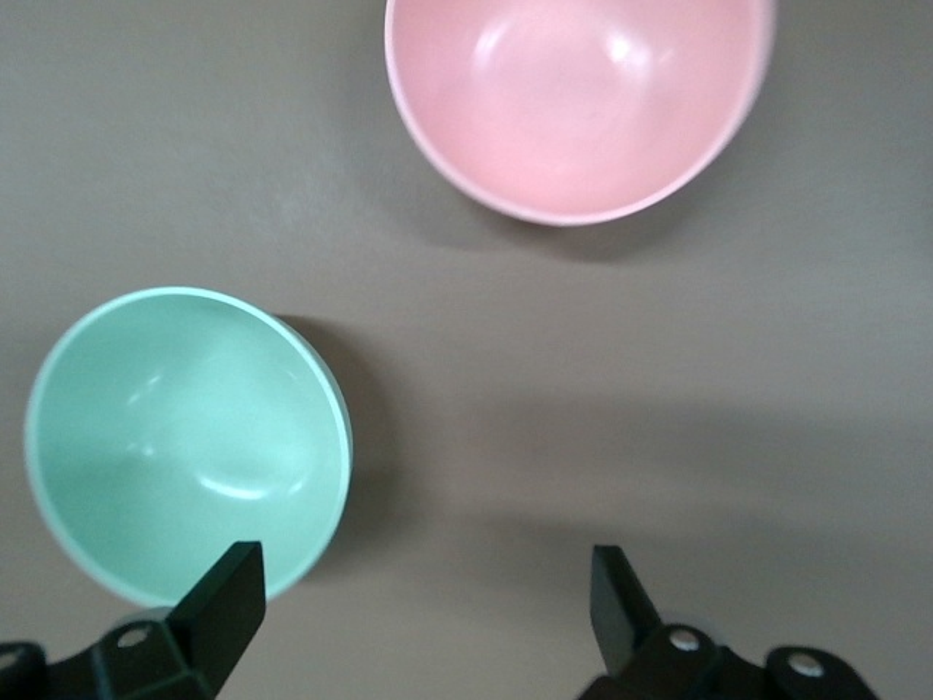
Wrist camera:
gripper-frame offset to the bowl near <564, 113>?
Right: 53 mm, then up: 154 mm, then forward: 100 mm
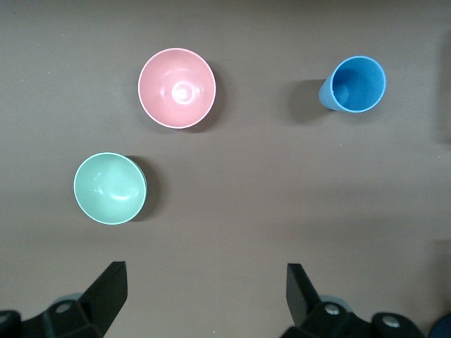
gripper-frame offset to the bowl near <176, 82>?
Left: 80 mm, then up: 182 mm, then forward: 368 mm
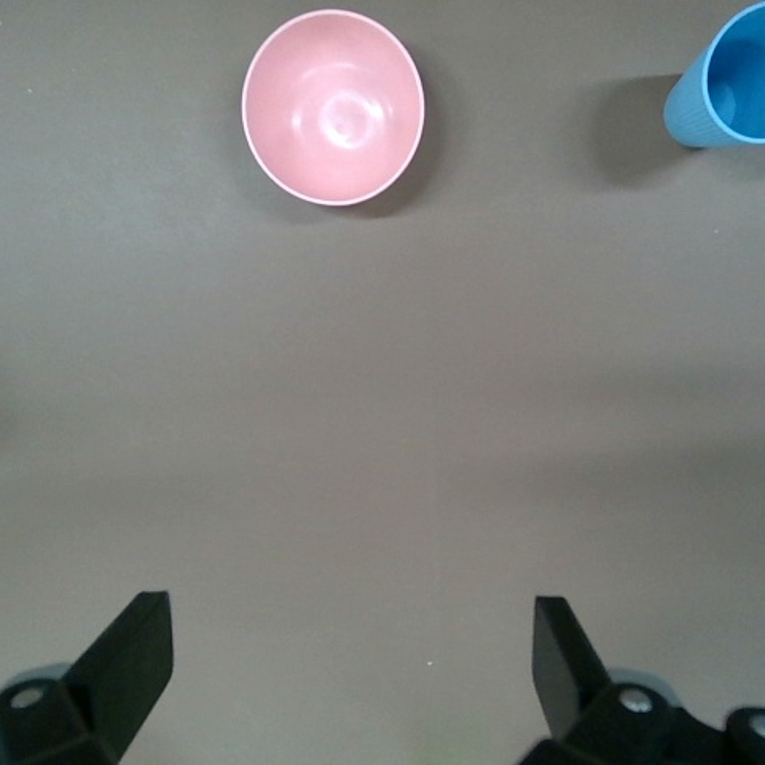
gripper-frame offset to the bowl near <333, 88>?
Left: 38 mm, then up: 255 mm, then forward: 354 mm
